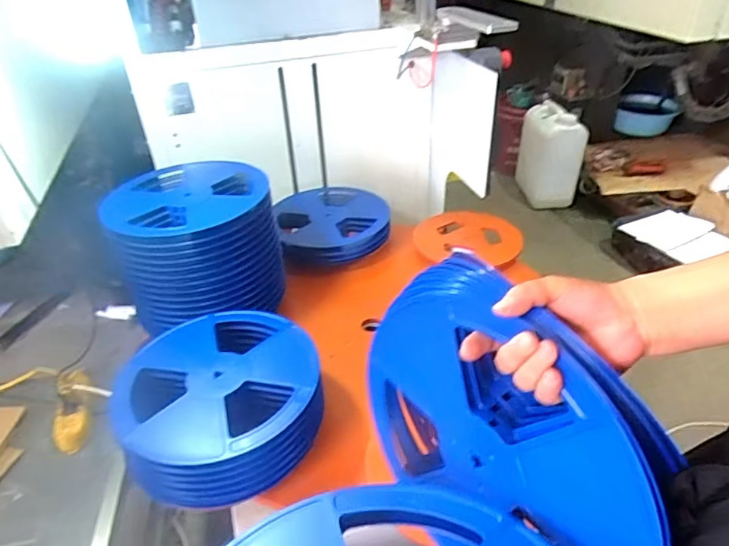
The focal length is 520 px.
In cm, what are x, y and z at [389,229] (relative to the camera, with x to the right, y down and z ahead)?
(6.3, -11.1, 131.5)

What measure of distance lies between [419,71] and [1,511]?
53.00 inches

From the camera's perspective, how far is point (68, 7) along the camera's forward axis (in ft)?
3.781

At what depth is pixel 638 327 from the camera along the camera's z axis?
0.384 m

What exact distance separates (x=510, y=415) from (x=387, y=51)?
1143mm

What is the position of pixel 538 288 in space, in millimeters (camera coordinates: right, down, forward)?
(134, 12, 399)

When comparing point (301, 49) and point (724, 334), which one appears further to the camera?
point (301, 49)

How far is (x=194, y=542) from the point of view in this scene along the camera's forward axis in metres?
1.217

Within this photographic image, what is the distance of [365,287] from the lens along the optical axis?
4.125ft

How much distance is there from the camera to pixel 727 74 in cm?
231.1

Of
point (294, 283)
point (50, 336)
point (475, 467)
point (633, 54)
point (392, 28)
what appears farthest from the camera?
point (633, 54)

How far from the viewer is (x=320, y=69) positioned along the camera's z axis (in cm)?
136.0

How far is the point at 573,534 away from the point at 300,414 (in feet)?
1.444

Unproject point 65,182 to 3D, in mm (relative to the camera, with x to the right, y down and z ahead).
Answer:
(-1023, -311, 1763)

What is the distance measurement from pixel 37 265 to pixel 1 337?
0.955 ft

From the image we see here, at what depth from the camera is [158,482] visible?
736mm

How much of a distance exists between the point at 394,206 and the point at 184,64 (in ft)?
2.408

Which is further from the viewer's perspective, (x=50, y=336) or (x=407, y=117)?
(x=50, y=336)

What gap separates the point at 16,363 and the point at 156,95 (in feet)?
3.992

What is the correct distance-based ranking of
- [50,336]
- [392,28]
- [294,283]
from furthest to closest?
[50,336] → [392,28] → [294,283]

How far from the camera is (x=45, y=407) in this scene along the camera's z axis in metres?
1.026

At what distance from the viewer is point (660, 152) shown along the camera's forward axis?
250.5cm

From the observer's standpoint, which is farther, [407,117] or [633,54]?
[633,54]
